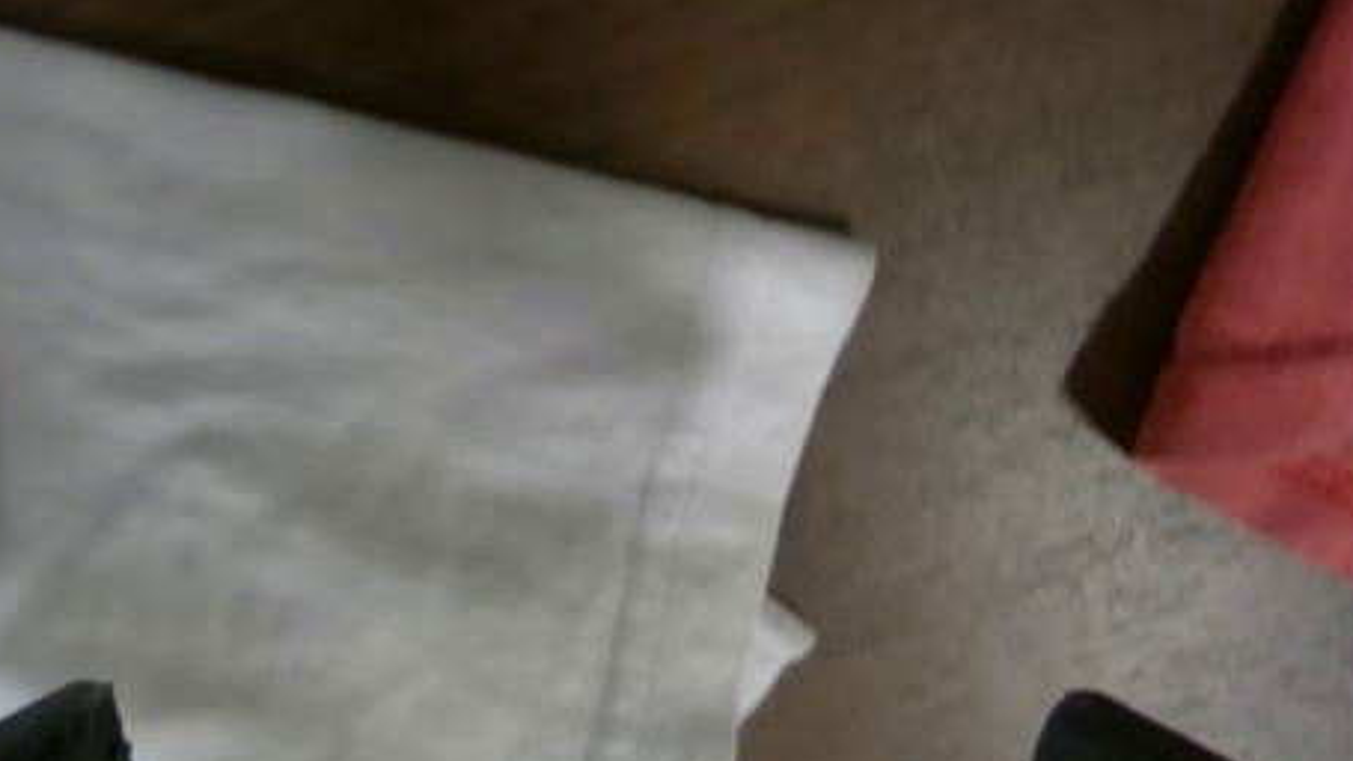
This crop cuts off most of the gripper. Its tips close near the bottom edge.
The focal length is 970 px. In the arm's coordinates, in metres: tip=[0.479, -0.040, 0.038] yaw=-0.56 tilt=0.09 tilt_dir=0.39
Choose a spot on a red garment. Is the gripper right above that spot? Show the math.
Red garment: pixel (1345, 411)
Where the gripper would land: (564, 517)
Offset right in the picture: about 0.106 m
Offset up in the picture: about 0.018 m
Picture right, in the arm's axes = (cos(yaw), sin(yaw)) = (cos(-0.56), sin(-0.56)) = (0.847, -0.531)
Picture up, in the arm's axes = (-sin(yaw), cos(yaw)) = (0.531, 0.847)
Move = offset right * picture right + offset up * picture up = 0.106 * (0.847, -0.531) + 0.018 * (0.531, 0.847) = (0.099, -0.041) m
New position = tip + move = (0.479, -0.040) + (0.099, -0.041) = (0.578, -0.081) m
Distance to move = sqrt(0.099^2 + (-0.041)^2) = 0.107 m
Lined up (within 0.02 m)? 0.107 >= 0.02, so no
